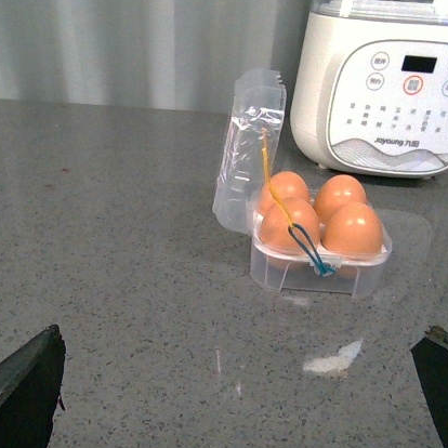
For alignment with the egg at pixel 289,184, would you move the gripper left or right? right
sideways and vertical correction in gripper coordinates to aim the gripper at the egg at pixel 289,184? 5.9cm to the right, 5.2cm down
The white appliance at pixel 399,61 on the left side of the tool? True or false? false
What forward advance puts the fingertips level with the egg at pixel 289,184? 23.4cm
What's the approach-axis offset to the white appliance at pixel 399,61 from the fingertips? 37.3cm
